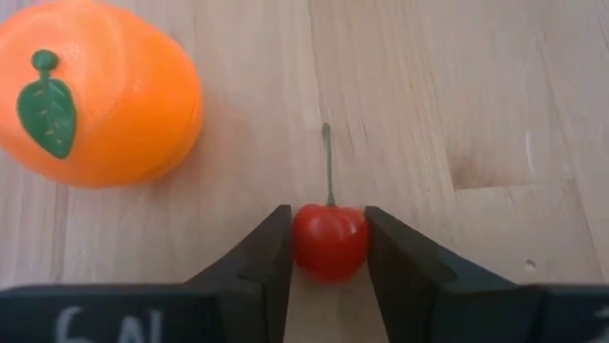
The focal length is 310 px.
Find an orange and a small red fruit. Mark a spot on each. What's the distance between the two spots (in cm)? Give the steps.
Orange: pixel (126, 70), depth ≈ 7.1 cm
Small red fruit: pixel (330, 227), depth ≈ 8.9 cm
Gap across the image ≈ 6.3 cm
Depth gap = 8.9 − 7.1 = 1.8 cm
Distance = √(gap across the image² + depth gap²) = √(6.3² + 1.8²) = 6.6 cm
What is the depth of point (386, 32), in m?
0.122
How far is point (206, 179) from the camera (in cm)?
10.8
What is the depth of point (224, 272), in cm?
6.0
